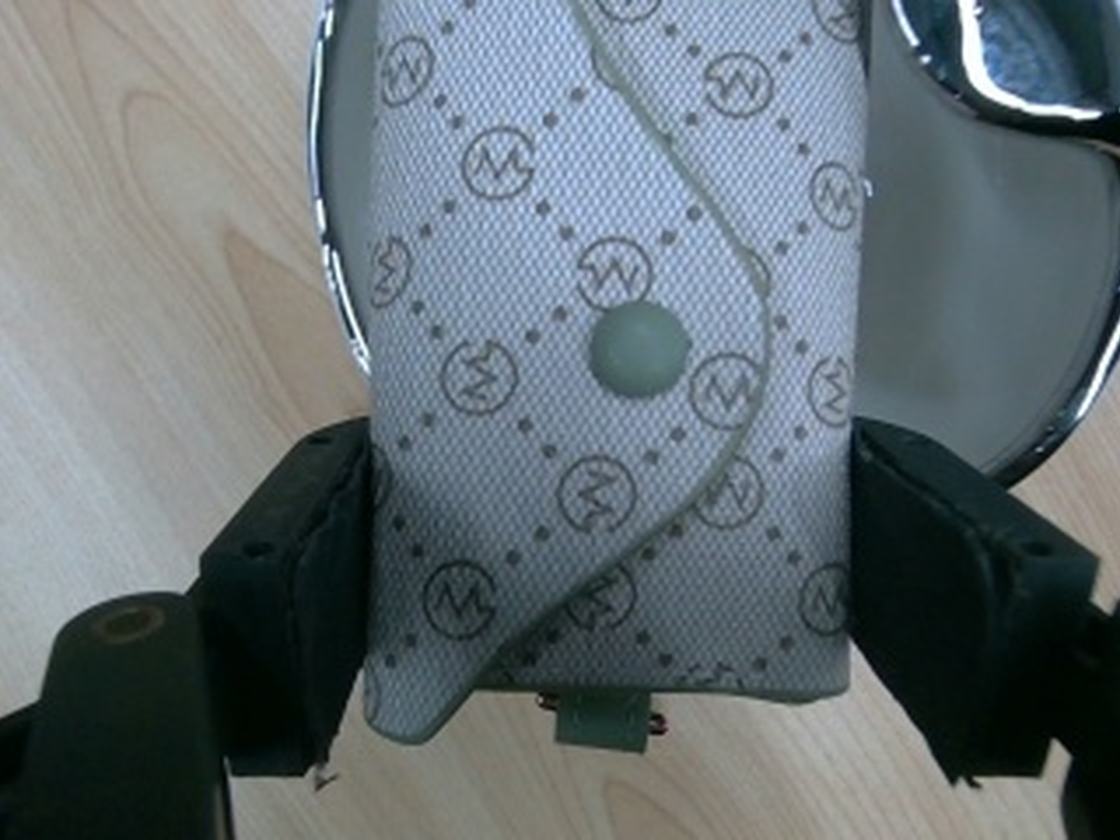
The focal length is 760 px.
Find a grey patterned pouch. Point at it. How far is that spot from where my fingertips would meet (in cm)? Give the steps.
Where the fingertips would meet: at (605, 463), depth ≈ 11.2 cm
Grey patterned pouch: at (610, 351), depth ≈ 8.2 cm
Forward = object depth − fingertip depth = 8.2 − 11.2 = -3.0 cm
Right of the fingertips ≈ -0.2 cm
Down from the fingertips ≈ -1.4 cm
Total distance = √(forward² + right² + down²) = √((-3.0)² + (-0.2)² + (-1.4)²) = 3.3 cm
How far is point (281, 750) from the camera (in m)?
0.070
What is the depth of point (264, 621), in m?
0.066
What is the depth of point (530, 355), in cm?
8.3
